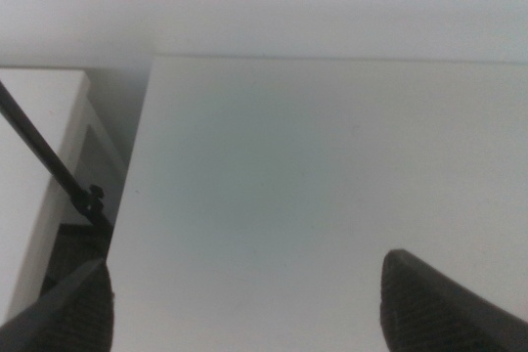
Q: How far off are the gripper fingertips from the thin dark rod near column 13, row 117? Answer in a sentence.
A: Distance from the claw tips to the thin dark rod near column 13, row 117 is estimated at 16.9 inches.
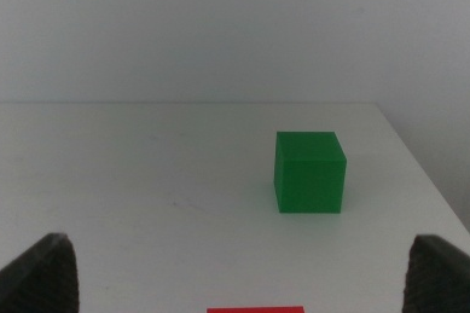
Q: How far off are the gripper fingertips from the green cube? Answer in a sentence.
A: Distance from the claw tips to the green cube is estimated at 12.7 inches.
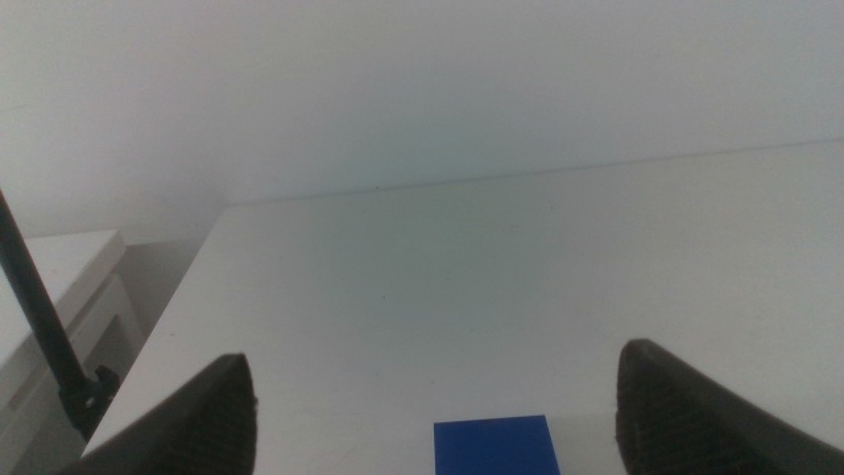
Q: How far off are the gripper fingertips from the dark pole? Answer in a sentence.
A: Distance from the claw tips to the dark pole is estimated at 17.4 inches.
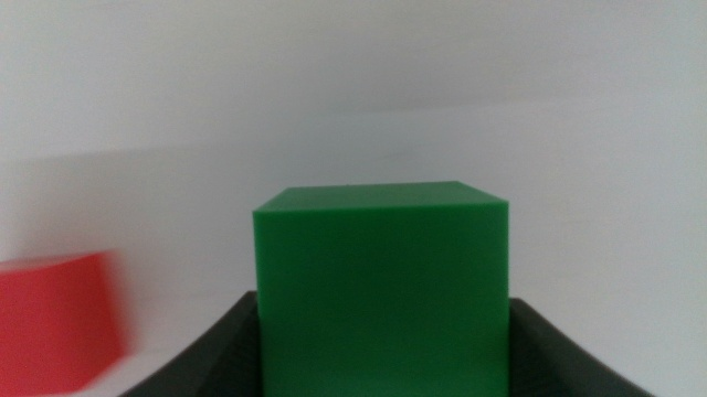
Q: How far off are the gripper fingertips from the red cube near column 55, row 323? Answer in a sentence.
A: Distance from the claw tips to the red cube near column 55, row 323 is estimated at 5.6 inches.
